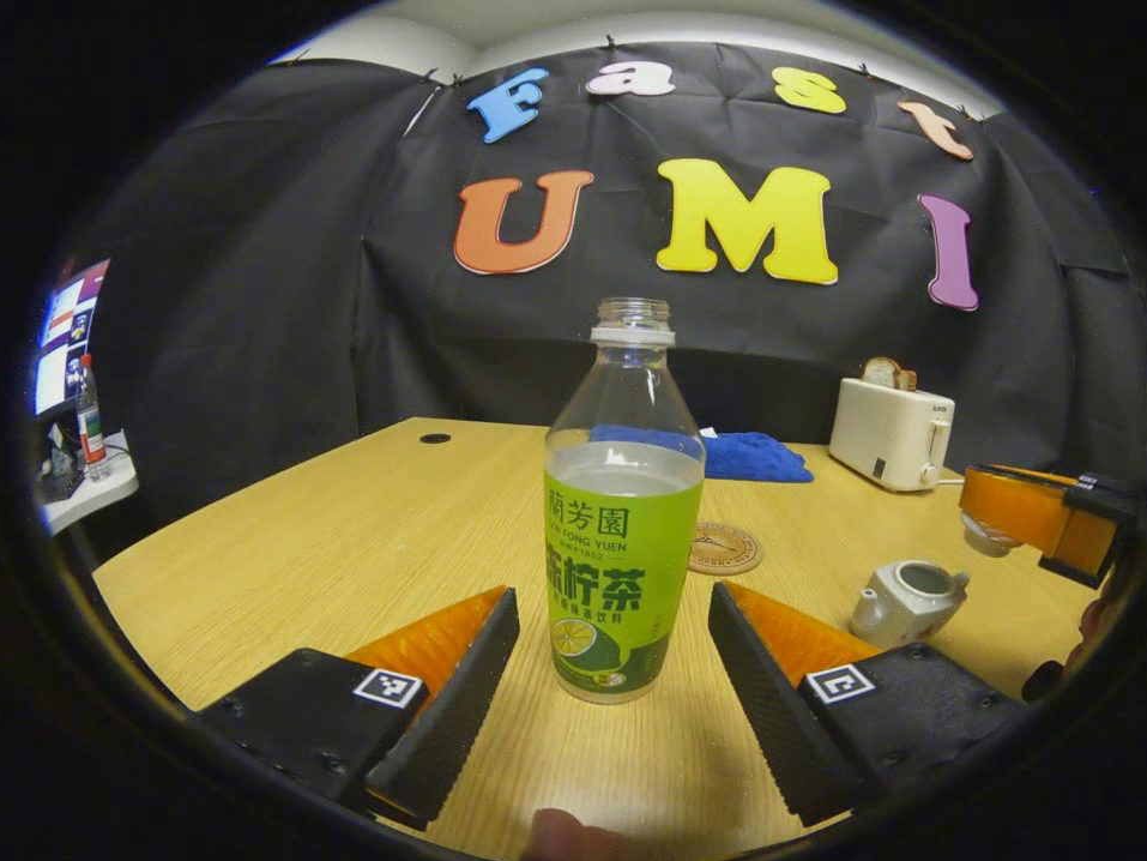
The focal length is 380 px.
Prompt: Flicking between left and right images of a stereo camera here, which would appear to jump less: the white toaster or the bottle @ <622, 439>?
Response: the white toaster

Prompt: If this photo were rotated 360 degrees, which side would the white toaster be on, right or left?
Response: right

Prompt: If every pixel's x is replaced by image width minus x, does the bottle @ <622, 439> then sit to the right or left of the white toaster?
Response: right

